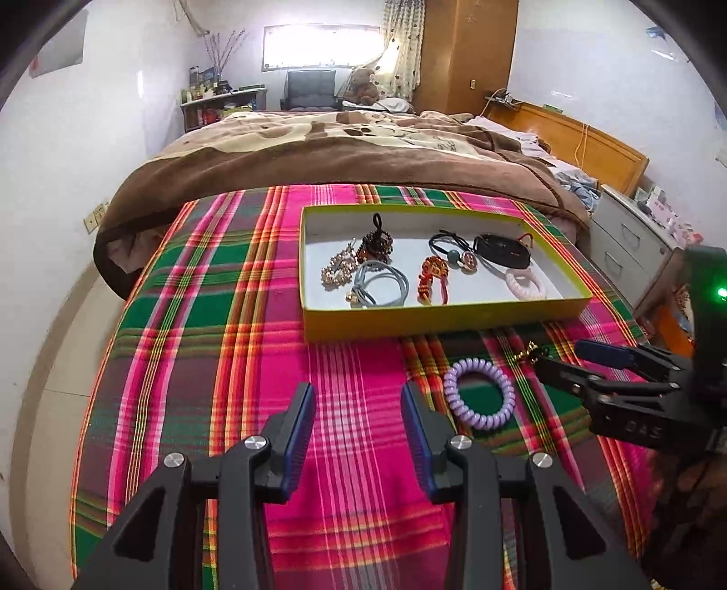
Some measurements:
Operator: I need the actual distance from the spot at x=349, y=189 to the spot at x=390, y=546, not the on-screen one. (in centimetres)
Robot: That's roughly 40.7 centimetres.
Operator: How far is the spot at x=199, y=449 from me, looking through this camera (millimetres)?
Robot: Depth: 131 millimetres.
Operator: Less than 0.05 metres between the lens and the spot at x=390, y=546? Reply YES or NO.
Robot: NO
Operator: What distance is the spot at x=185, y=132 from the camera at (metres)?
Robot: The camera is 1.735 metres from the spot at x=185, y=132.
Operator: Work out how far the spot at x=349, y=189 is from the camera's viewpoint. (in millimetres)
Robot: Somewhere near 376 millimetres.
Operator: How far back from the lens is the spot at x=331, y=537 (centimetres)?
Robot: Its depth is about 10.9 centimetres.
